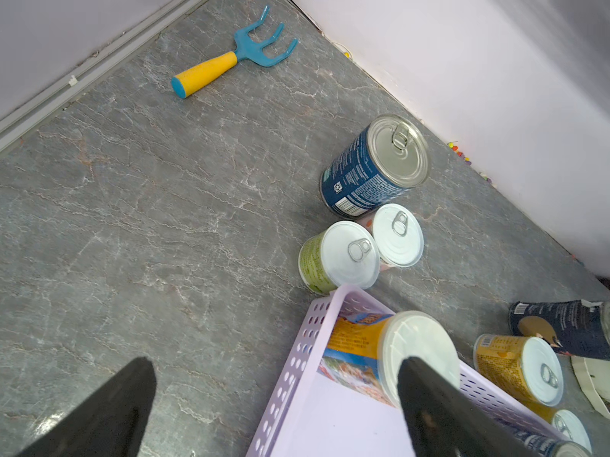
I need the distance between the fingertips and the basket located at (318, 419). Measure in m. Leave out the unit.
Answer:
0.251
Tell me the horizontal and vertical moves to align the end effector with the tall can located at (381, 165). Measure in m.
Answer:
0.116 right and 0.018 up
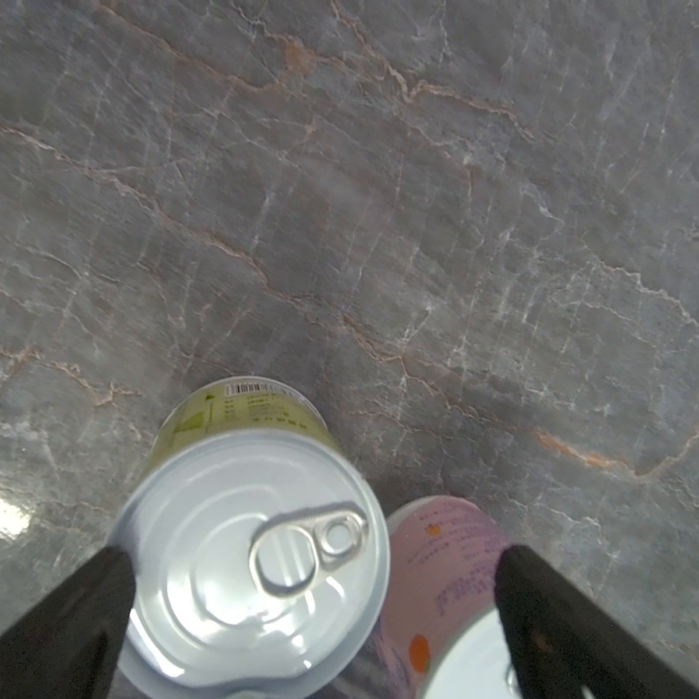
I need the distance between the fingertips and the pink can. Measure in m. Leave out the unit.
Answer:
0.061
